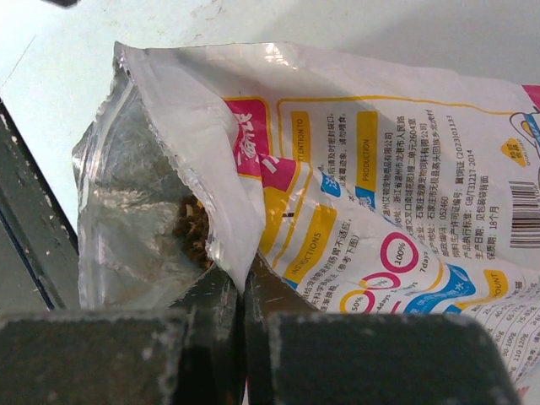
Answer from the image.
> How far does point (x=350, y=153) lie from the point of view of this shot?
A) 18.2 cm B) 56.4 cm C) 10.3 cm D) 32.0 cm
A) 18.2 cm
> From where the camera sits, does point (x=466, y=41) lie nearer than point (x=357, y=267)?
A) Yes B) No
B) No
> Straight-line distance, point (x=357, y=267) to point (x=402, y=356)?
A) 14.1 cm B) 29.1 cm C) 60.2 cm
A) 14.1 cm
> For this photo, is point (x=402, y=356) or point (x=315, y=280) closer to the camera?
A) point (x=402, y=356) B) point (x=315, y=280)
A) point (x=402, y=356)
> What's the spatial distance between point (x=431, y=81) and point (x=358, y=182)?
A) 16.0 cm B) 10.4 cm C) 6.7 cm
C) 6.7 cm
> What is the true 3D distance from point (x=466, y=41) to point (x=315, y=280)?
A) 28.7 cm B) 58.9 cm C) 120.7 cm
A) 28.7 cm
